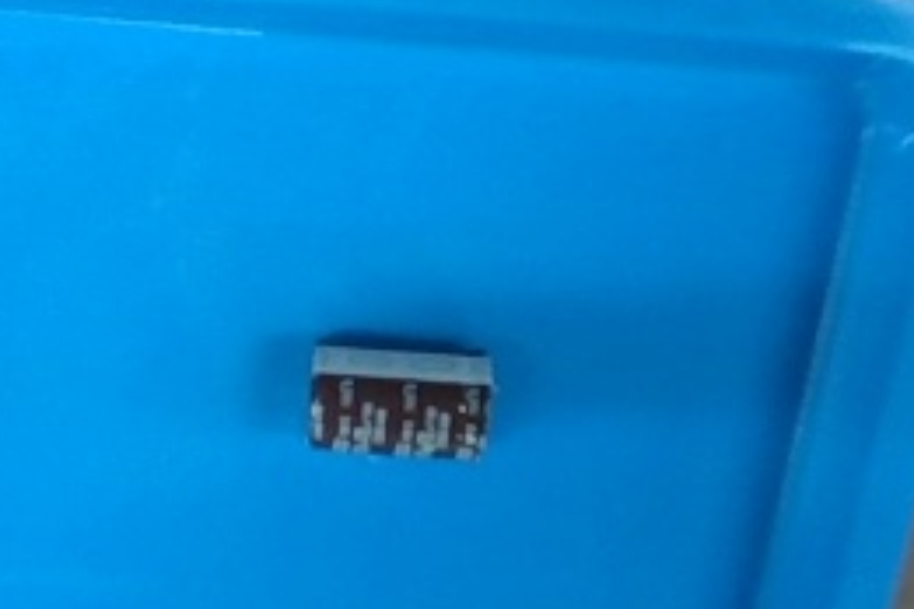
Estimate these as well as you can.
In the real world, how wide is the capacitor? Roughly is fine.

0.03 m

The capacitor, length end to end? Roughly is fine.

0.05 m

